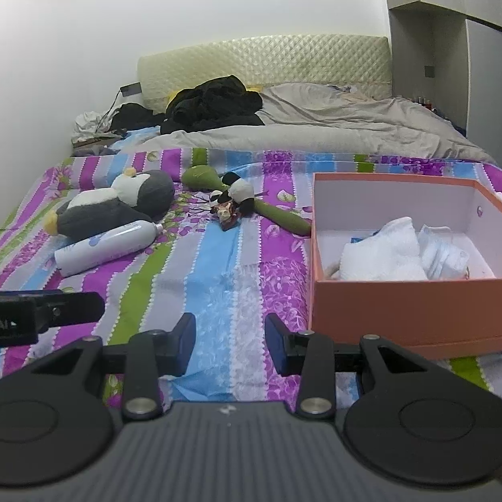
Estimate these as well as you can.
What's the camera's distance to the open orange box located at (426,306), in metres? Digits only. 0.241
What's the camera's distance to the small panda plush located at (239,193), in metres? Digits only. 0.626
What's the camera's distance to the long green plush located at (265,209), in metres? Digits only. 0.623
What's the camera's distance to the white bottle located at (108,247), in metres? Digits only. 0.566
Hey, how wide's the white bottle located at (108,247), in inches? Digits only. 2.4
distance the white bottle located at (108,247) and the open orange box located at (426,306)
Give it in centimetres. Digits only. 54.4
